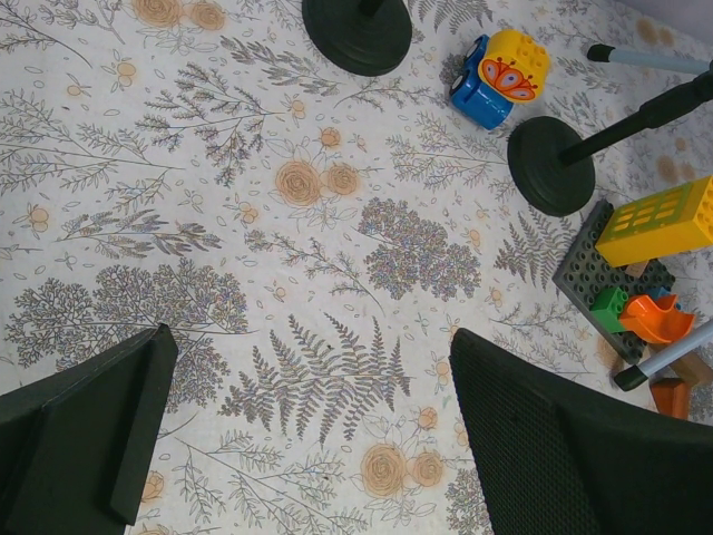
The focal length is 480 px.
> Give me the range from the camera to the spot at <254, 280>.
It's 14.1 inches away.
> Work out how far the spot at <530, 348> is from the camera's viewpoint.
Its depth is about 18.3 inches.
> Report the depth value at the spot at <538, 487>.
Roughly 3.7 inches.
